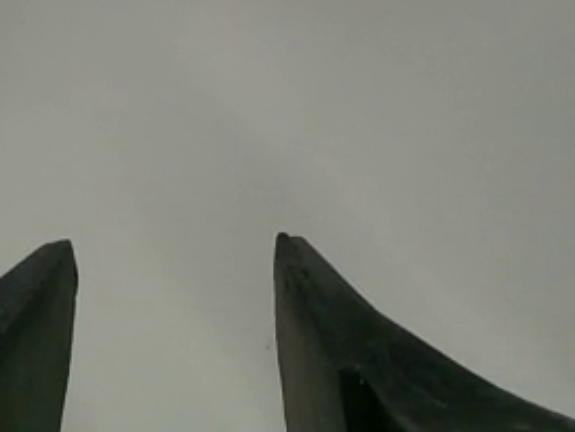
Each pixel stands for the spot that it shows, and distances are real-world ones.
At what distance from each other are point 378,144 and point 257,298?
8.0cm

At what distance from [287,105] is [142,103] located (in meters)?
0.09

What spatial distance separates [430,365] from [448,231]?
9.15 inches

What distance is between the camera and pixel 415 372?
0.09 metres

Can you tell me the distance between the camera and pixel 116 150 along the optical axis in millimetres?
435

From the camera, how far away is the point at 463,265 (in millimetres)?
314

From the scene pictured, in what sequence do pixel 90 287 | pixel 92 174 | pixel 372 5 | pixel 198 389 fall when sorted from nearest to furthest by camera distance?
pixel 198 389 → pixel 372 5 → pixel 90 287 → pixel 92 174

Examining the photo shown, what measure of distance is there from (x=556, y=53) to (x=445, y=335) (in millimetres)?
113

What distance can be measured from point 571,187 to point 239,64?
173 mm

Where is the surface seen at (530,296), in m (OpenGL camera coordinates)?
(0.080, -0.026, -0.297)

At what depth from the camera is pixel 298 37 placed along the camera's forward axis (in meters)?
0.40

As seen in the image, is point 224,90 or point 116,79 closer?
point 224,90

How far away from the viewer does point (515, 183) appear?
315 mm

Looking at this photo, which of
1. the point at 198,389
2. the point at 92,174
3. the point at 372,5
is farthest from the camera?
the point at 92,174

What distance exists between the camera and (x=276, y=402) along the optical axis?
1.090ft

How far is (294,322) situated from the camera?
0.11 meters

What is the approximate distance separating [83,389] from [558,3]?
0.26 metres

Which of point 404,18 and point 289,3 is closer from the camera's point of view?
point 404,18

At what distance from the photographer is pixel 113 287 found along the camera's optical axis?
15.71 inches

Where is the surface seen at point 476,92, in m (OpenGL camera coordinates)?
(0.072, 0.048, -0.337)

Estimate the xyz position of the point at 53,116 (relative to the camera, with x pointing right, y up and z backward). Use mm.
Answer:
(-133, 56, -474)

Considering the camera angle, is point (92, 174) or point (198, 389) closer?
point (198, 389)

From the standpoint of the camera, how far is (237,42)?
1.371 feet
